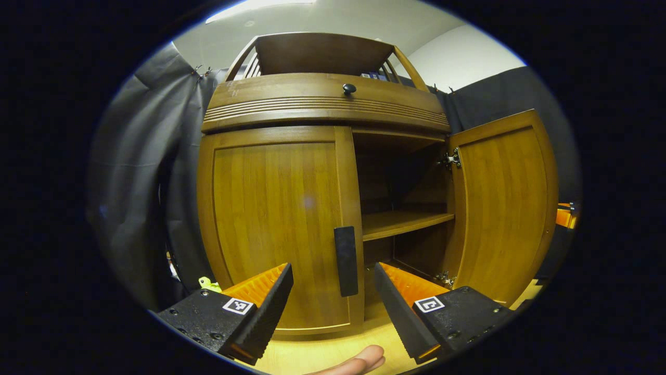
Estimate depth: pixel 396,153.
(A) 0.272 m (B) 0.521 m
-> B
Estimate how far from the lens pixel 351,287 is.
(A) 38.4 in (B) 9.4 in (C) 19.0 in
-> B
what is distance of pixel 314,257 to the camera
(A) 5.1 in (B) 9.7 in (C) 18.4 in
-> B
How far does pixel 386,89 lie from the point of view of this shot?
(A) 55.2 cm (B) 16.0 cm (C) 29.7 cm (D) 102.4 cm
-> C
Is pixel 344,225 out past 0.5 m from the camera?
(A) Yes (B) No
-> B
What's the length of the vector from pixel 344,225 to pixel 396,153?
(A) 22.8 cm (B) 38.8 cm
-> B
